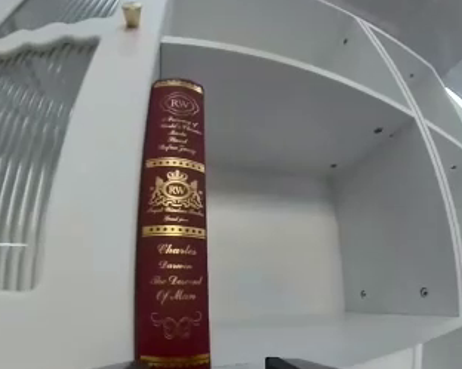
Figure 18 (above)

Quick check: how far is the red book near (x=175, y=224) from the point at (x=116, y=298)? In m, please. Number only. 0.058
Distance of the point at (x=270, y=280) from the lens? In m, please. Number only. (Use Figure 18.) 0.386
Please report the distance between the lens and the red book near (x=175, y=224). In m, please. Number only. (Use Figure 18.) 0.136
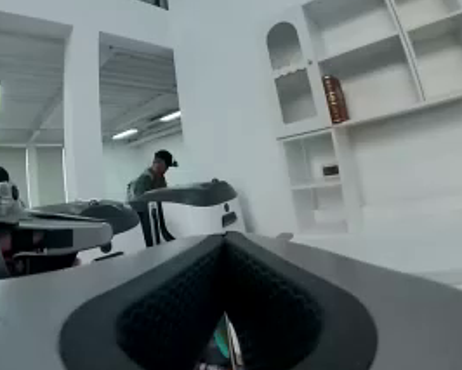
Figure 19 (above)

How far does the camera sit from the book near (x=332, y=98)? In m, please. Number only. 1.096
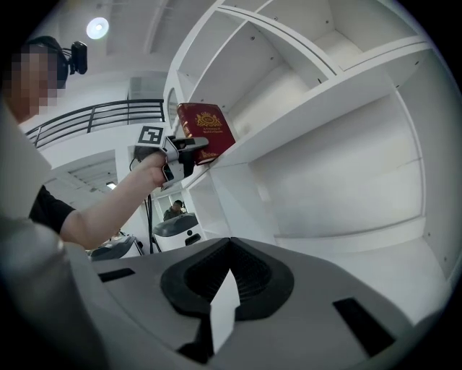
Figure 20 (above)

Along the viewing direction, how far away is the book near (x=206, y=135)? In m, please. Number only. 0.329
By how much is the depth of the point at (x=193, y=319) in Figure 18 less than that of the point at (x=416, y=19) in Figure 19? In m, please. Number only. 0.854
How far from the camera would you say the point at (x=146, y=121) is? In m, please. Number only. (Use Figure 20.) 1.831
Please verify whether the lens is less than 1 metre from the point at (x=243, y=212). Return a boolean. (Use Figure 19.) False
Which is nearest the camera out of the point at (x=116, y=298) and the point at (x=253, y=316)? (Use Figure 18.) point at (x=116, y=298)
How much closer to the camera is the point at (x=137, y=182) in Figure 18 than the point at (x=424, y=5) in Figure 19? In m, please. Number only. 0.770
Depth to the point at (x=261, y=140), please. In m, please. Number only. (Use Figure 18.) 0.405
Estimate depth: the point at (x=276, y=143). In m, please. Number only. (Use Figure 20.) 0.360
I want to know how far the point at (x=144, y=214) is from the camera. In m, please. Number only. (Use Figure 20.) 1.343
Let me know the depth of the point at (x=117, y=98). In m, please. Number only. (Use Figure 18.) 0.171
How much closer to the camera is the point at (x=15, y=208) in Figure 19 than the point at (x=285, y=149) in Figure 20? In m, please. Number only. 0.196
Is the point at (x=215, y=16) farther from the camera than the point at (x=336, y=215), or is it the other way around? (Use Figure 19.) point at (x=215, y=16)
